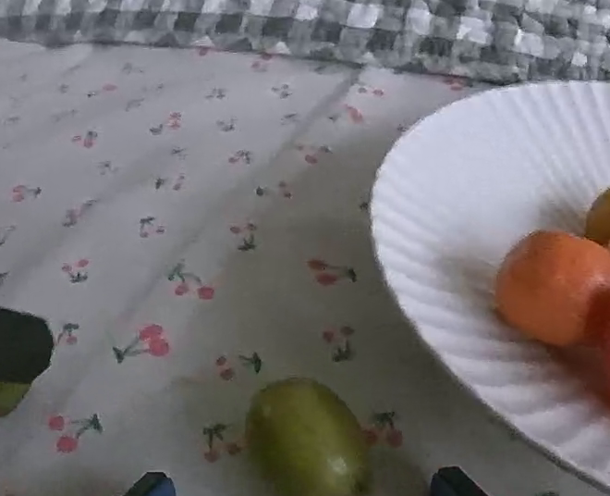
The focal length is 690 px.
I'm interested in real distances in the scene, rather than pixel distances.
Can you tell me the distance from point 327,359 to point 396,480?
0.05 meters

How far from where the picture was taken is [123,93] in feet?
1.22

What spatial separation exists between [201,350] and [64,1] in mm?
346

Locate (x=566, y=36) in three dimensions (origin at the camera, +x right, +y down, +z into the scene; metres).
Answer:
(0.136, -0.114, 0.334)

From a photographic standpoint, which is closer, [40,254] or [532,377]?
[532,377]

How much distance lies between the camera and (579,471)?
0.384 ft

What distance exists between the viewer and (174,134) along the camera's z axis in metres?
0.33

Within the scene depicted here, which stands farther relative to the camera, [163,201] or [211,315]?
[163,201]

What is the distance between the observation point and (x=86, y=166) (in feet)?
1.02

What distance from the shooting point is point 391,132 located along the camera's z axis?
315 millimetres

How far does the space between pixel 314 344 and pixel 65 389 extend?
0.08 meters

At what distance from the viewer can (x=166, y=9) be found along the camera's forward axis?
1.364 ft

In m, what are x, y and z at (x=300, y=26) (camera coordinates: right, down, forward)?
(-0.002, -0.127, 0.382)

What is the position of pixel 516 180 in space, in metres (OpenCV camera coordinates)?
(0.074, -0.025, 0.236)

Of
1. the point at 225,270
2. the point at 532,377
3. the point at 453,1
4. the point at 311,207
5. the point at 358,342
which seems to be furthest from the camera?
the point at 453,1

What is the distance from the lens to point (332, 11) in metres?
0.38

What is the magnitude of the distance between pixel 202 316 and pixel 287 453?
0.08 m

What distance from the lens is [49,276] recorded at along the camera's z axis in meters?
0.24

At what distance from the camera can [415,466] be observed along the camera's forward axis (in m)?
0.17

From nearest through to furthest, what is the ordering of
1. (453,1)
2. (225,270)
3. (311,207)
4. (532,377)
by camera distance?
(532,377) → (225,270) → (311,207) → (453,1)

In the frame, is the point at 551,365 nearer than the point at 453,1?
Yes

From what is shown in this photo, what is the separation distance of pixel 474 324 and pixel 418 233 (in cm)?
3.5
